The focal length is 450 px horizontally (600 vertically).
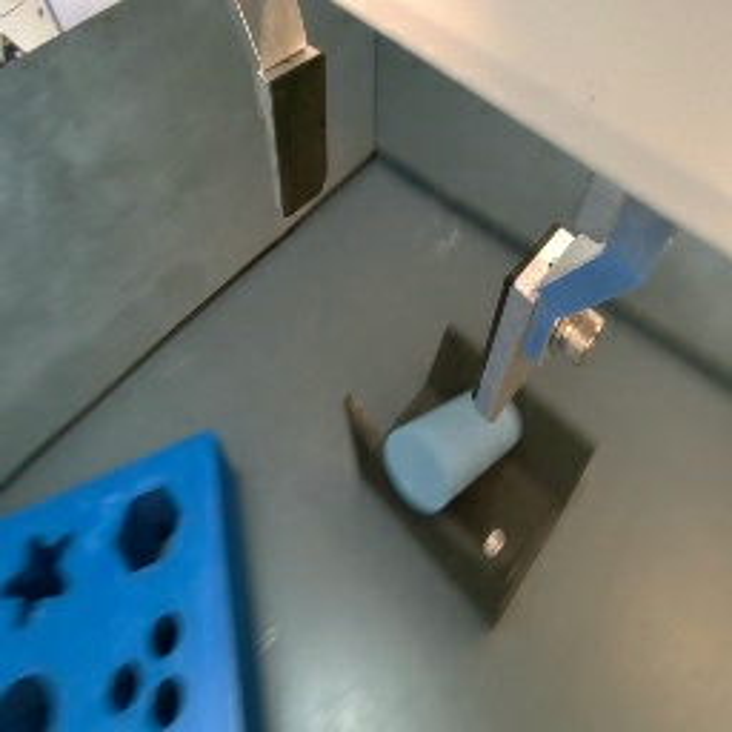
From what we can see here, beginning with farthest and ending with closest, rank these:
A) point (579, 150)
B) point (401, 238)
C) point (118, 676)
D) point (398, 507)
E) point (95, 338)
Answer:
point (401, 238) > point (95, 338) > point (398, 507) > point (118, 676) > point (579, 150)

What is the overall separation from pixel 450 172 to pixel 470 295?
113 mm

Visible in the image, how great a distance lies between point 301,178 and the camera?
6.29 inches

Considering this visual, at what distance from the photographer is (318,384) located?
37.9 cm

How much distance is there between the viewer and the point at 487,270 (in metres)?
0.415

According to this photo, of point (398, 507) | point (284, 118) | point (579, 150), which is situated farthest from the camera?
point (398, 507)

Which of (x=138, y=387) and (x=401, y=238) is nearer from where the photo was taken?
(x=138, y=387)

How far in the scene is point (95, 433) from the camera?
38.4 cm

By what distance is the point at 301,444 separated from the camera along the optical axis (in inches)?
13.94

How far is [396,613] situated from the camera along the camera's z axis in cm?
28.7

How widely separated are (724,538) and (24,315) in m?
0.531

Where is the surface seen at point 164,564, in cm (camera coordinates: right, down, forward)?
(-11.6, 8.8, 26.8)

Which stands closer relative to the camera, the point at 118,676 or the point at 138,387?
the point at 118,676

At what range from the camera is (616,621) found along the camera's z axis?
0.268m

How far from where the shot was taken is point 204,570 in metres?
0.263

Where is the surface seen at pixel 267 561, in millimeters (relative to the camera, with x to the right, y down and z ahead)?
(-63, 101, 313)

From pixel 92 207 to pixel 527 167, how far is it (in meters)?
0.390

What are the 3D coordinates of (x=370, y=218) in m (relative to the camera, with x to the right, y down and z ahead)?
(0.013, -0.118, 0.469)

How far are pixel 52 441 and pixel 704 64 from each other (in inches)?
17.87

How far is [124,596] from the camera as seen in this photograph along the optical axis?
0.859 feet

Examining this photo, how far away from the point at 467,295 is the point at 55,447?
373 millimetres

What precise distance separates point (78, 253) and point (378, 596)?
1.086 feet

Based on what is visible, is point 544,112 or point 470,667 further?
point 470,667
